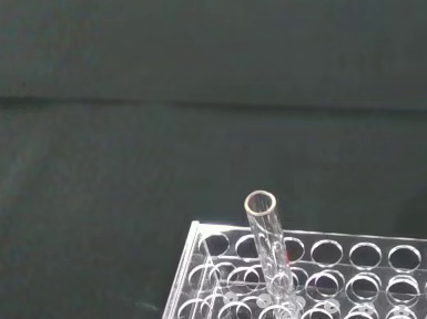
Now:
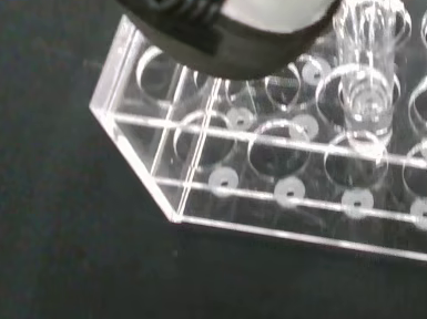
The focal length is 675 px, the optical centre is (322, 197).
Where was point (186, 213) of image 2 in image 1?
out of view
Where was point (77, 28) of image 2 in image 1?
[131, 283]
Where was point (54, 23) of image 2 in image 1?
[119, 281]
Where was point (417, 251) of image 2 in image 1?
out of view
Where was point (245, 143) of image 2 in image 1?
out of view
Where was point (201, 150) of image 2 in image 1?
out of view
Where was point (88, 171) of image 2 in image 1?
out of view
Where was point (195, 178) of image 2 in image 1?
out of view
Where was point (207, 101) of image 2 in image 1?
out of view
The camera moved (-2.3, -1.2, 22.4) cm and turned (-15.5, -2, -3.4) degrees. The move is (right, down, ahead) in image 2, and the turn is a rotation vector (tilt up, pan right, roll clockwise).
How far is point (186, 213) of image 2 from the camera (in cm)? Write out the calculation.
Match in image 1: out of view, so can't triangulate
Depth ≈ 23.8 cm
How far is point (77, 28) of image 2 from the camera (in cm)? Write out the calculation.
Match in image 1: (131, 283)
Lens distortion: small
With the camera's turn undone = (131, 283) rotated by (15.5, 2, 3.4) degrees = (156, 89)
Parallax in x = 156 - 77 = 79 px
Pixels from centre = 156 - 322 = -166 px
Depth = (focal length * move right - pixels from centre * move ahead) / parallax = (675 * (-2.3) - (-166) * 22.4) / 79 = (-1552.5 - (-3718.4)) / 79 = 2165.9 / 79 = 27.4 cm
